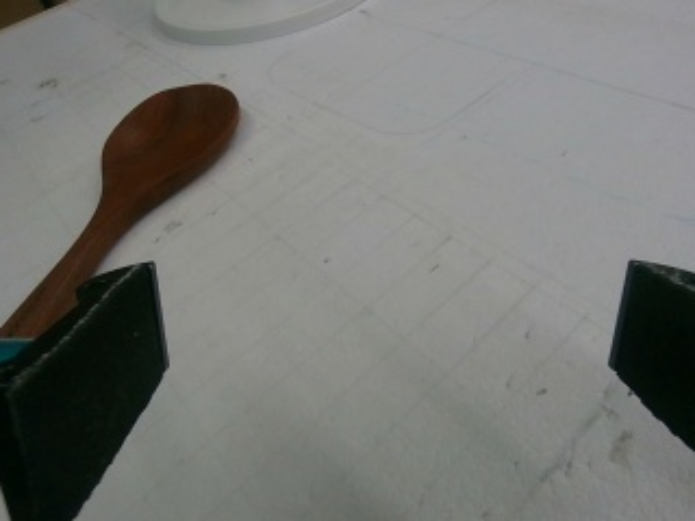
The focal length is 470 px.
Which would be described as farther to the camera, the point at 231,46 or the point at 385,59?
the point at 231,46

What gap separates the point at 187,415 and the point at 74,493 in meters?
0.101

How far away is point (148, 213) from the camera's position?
0.237 m

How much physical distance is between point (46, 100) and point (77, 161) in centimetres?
10.6

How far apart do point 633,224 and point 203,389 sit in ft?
0.570

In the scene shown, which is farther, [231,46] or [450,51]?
[231,46]

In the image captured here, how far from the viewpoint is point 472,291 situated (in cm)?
17.6

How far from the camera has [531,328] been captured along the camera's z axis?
16.2 cm

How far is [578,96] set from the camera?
243mm

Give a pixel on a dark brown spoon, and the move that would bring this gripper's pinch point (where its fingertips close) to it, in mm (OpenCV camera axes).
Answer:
(137, 174), offset (-114, -51, 128)

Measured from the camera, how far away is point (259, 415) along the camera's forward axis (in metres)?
0.157

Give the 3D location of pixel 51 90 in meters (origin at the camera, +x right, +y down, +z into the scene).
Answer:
(-0.229, -0.132, 0.356)

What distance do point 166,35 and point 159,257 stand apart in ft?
0.861

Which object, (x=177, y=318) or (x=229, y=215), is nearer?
(x=177, y=318)

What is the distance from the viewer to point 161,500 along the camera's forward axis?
0.474 ft

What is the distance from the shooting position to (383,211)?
21.1 centimetres

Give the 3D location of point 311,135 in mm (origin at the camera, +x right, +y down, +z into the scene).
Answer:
(-20, -68, 258)

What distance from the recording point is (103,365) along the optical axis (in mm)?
71
